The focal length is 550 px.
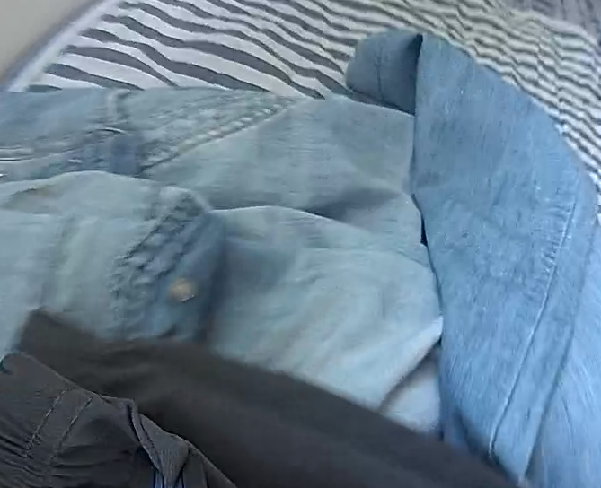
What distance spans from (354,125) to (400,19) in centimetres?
24.6

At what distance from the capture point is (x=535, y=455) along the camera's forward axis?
0.194m

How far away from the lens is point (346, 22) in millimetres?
457

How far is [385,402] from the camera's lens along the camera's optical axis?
0.677ft

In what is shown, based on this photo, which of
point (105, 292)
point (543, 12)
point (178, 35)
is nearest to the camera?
point (105, 292)

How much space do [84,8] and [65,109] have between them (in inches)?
6.14

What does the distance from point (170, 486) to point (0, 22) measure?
0.337 m

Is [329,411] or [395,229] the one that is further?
[395,229]

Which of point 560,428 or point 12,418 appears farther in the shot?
point 560,428

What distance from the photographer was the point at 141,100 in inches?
11.44

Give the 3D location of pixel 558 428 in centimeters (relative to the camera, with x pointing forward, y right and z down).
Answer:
(19.8, 10.7, 6.8)

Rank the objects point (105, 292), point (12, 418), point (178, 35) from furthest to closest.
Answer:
point (178, 35), point (105, 292), point (12, 418)

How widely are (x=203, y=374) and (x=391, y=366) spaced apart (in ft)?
0.275

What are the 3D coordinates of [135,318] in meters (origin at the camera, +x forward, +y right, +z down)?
(0.192, -0.059, 0.027)

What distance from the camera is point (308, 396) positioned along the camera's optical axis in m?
0.162

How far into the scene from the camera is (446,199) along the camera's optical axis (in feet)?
0.908

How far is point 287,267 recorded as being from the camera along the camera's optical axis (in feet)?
0.742

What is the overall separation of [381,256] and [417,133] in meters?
0.109

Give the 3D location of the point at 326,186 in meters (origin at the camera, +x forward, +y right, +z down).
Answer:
(0.270, 0.013, -0.028)

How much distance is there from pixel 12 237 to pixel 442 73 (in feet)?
0.859

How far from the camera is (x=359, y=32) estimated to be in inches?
17.86

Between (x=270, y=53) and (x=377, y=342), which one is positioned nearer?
(x=377, y=342)

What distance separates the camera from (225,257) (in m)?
0.212
